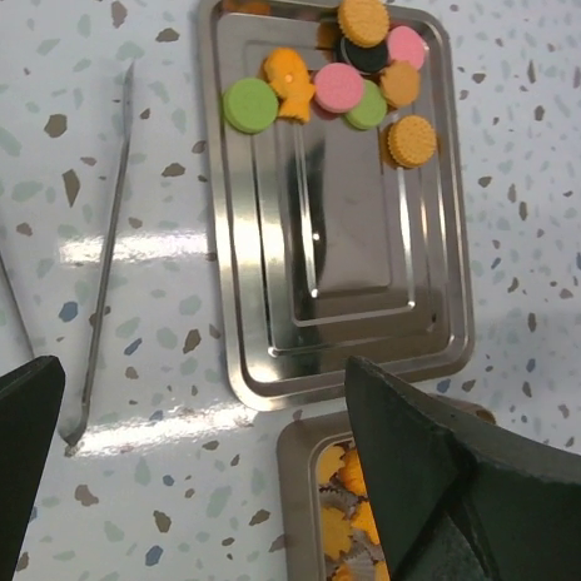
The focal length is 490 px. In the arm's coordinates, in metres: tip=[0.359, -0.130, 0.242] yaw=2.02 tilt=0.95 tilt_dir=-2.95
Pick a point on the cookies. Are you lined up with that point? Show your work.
Cookies: at (339, 87)
Where the gripper would land, going straight down: (110, 334)
Gap right in the image ≈ 0.188 m
Gap up in the image ≈ 0.212 m
Image right, in the arm's axes = (cos(yaw), sin(yaw)) = (cos(2.02), sin(2.02)) = (-0.434, 0.901)
Image up, in the arm's axes = (-sin(yaw), cos(yaw)) = (-0.901, -0.434)
Move = gap right · image right + gap up · image up = 0.188 · (-0.434, 0.901) + 0.212 · (-0.901, -0.434) = (-0.273, 0.077) m
New position = tip + move = (0.359, -0.130) + (-0.273, 0.077) = (0.086, -0.053) m
Length of the move = √((-0.273)² + 0.077²) = 0.284 m
Lined up (within 0.02 m)? 0.284 ≥ 0.02, so no
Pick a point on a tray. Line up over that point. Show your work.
Tray: at (344, 307)
Where the gripper would land, going straight down: (110, 334)
Gap right in the image ≈ 0.204 m
Gap up in the image ≈ 0.023 m
Image right, in the arm's axes = (cos(yaw), sin(yaw)) = (cos(2.02), sin(2.02)) = (-0.434, 0.901)
Image up, in the arm's axes = (-sin(yaw), cos(yaw)) = (-0.901, -0.434)
Move = gap right · image right + gap up · image up = 0.204 · (-0.434, 0.901) + 0.023 · (-0.901, -0.434) = (-0.109, 0.174) m
New position = tip + move = (0.359, -0.130) + (-0.109, 0.174) = (0.250, 0.044) m
Length of the move = √((-0.109)² + 0.174²) = 0.205 m
Already lined up (within 0.02 m)? 0.205 ≥ 0.02, so no
